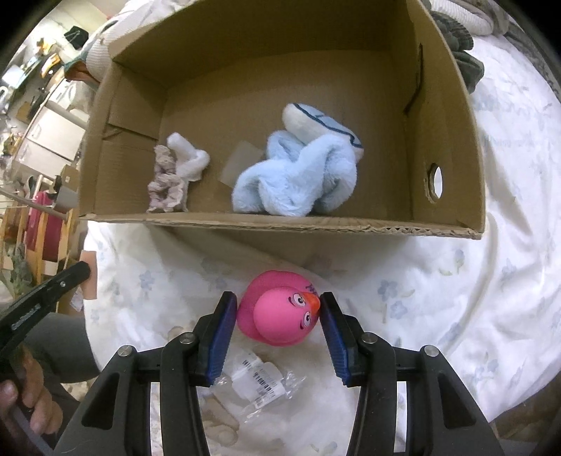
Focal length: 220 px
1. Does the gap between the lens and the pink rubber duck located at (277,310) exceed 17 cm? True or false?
False
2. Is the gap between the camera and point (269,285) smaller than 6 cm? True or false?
False
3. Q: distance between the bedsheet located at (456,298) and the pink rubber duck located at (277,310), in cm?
Approx. 14.3 cm
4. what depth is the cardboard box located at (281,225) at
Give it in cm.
Approx. 8.0 cm
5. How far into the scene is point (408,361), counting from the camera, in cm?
Approx. 6.4 cm
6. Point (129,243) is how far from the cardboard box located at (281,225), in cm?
Approx. 23.0 cm
